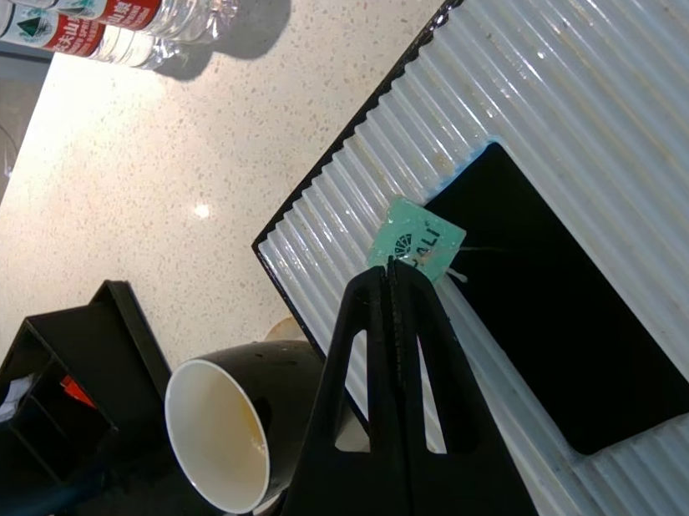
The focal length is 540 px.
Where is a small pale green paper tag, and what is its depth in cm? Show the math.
Position in the image: (417, 239)
Edge pixels: (380, 229), (451, 262)
Apparent size = √((451 - 380)² + (262 - 229)²) = 78 px
Actual size ≈ 2.1 cm
Distance = focal length · actual size / apparent size = 540 · 2.1 / 78 = 14.5 cm
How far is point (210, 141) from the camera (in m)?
0.40
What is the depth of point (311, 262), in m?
0.16
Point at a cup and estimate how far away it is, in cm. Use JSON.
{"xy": [272, 385], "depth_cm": 29.3}
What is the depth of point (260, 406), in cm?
28.0
